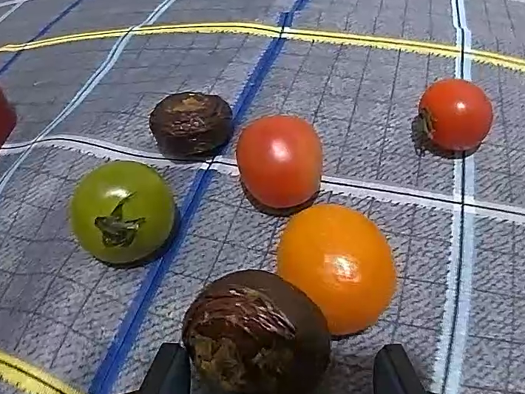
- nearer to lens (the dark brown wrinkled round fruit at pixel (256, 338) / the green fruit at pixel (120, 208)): dark brown wrinkled round fruit
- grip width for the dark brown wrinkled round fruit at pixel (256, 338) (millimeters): 36
